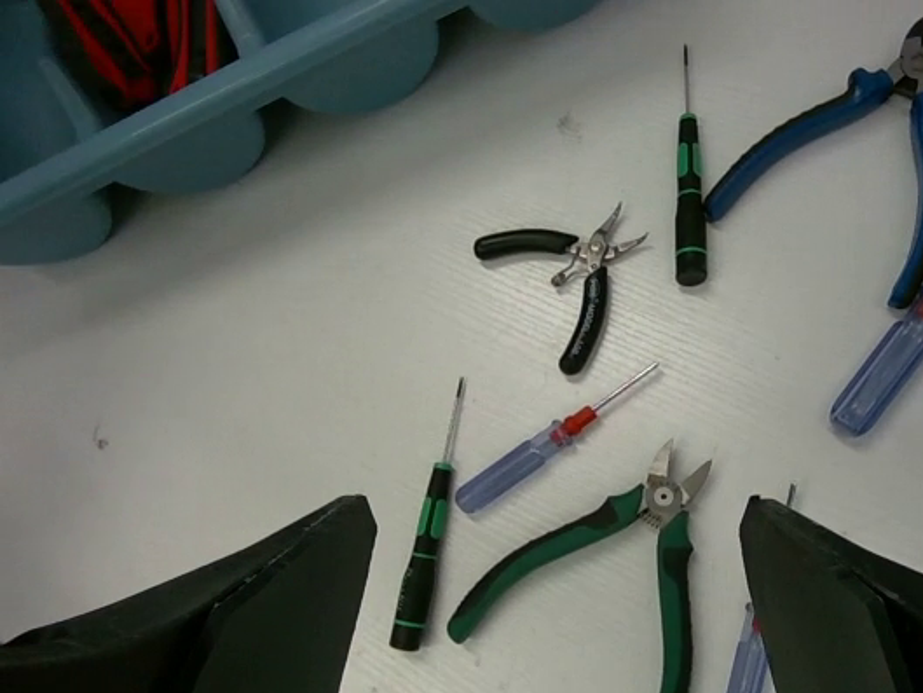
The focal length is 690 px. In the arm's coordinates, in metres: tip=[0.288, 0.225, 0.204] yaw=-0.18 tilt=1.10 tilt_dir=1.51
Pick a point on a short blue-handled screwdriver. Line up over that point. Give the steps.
Short blue-handled screwdriver: pixel (904, 348)
Spot straight below the gripper: (654, 547)
Offset right in the image ≈ 0.120 m
Offset up in the image ≈ 0.088 m
Image right, in the arm's axes = (cos(yaw), sin(yaw)) = (cos(-0.18), sin(-0.18)) = (0.984, -0.179)
Image up, in the arm's axes = (-sin(yaw), cos(yaw)) = (0.179, 0.984)
Move = offset right × image right + offset up × image up = 0.120 × (0.984, -0.179) + 0.088 × (0.179, 0.984) = (0.134, 0.065) m
Goal = tip + move = (0.288, 0.225) + (0.134, 0.065) = (0.422, 0.290) m
Distance to move = √(0.134² + 0.065²) = 0.149 m
Already lined up (within 0.02 m)? 0.149 ≥ 0.02, so no
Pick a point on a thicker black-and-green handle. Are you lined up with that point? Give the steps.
Thicker black-and-green handle: pixel (676, 550)
Spot straight below the gripper: (654, 547)
Offset right in the image ≈ 0.012 m
Offset up in the image ≈ -0.002 m
Image right, in the arm's axes = (cos(yaw), sin(yaw)) = (cos(-0.18), sin(-0.18)) = (0.984, -0.179)
Image up, in the arm's axes = (-sin(yaw), cos(yaw)) = (0.179, 0.984)
Move = offset right × image right + offset up × image up = 0.012 × (0.984, -0.179) + (-0.002) × (0.179, 0.984) = (0.011, -0.004) m
Goal = tip + move = (0.288, 0.225) + (0.011, -0.004) = (0.299, 0.221) m
Distance to move = √(0.011² + (-0.004)²) = 0.012 m
Lined up (within 0.02 m)? 0.012 < 0.02, so yes
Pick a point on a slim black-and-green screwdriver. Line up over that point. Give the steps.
Slim black-and-green screwdriver: pixel (416, 592)
Spot straight below the gripper: (654, 547)
Offset right in the image ≈ -0.121 m
Offset up in the image ≈ -0.022 m
Image right, in the arm's axes = (cos(yaw), sin(yaw)) = (cos(-0.18), sin(-0.18)) = (0.984, -0.179)
Image up, in the arm's axes = (-sin(yaw), cos(yaw)) = (0.179, 0.984)
Move = offset right × image right + offset up × image up = -0.121 × (0.984, -0.179) + (-0.022) × (0.179, 0.984) = (-0.123, 0.000) m
Goal = tip + move = (0.288, 0.225) + (-0.123, 0.000) = (0.165, 0.225) m
Distance to move = √((-0.123)² + 0.000²) = 0.123 m
Already lined up (within 0.02 m)? 0.123 ≥ 0.02, so no
